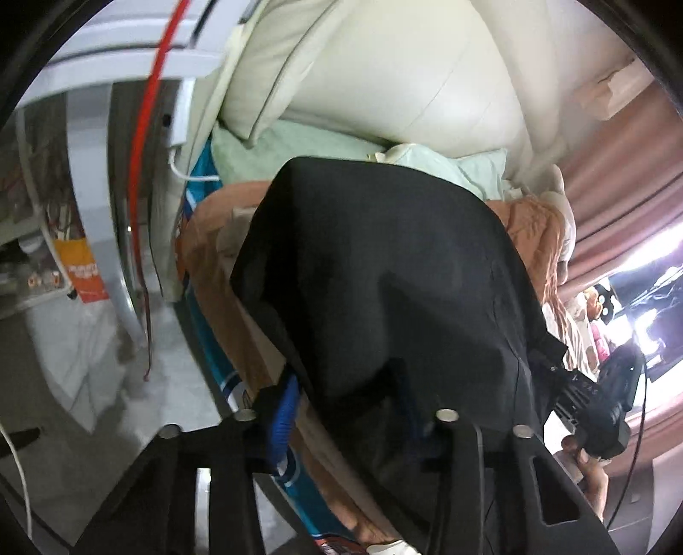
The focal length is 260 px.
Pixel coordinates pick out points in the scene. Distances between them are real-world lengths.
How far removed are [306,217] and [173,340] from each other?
55.5 centimetres

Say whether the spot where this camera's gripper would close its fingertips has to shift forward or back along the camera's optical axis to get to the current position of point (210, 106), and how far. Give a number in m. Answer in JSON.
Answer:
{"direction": "forward", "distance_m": 0.057}

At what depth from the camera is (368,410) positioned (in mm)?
105

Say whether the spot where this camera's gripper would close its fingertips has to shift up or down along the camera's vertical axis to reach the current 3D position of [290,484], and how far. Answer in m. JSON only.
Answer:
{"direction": "down", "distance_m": 0.208}

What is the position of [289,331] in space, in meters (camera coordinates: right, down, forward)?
(-0.024, 0.016, 0.113)

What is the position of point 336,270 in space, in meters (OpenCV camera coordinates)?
(-0.003, -0.011, 0.110)

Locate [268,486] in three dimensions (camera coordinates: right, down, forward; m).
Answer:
(-0.164, 0.418, 0.448)

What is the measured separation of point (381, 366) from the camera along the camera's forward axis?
111 mm

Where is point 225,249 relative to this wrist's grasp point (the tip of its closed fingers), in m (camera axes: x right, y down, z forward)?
(-0.085, -0.068, 0.045)

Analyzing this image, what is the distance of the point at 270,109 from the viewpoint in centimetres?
22.8

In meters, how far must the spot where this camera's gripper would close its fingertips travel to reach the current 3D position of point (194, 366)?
0.52

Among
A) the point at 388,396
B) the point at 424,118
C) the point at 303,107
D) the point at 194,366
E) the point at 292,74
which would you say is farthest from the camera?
the point at 194,366

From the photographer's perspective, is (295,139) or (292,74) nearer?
(292,74)

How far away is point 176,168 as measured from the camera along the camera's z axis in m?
0.22

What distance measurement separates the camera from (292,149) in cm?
31.3

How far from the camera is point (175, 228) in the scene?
0.982 feet

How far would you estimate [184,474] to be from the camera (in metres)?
0.05

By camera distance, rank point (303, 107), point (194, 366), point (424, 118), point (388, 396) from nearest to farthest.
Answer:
point (388, 396), point (303, 107), point (424, 118), point (194, 366)

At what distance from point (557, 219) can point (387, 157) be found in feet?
2.21

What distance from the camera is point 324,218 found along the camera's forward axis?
0.11 meters

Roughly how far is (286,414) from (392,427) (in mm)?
46

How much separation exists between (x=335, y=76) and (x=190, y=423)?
2.290 ft

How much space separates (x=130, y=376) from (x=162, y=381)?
81 millimetres

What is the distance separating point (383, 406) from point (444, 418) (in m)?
0.03

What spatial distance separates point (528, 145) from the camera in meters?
0.81

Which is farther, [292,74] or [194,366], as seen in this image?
[194,366]

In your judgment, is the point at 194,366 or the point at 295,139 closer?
the point at 295,139
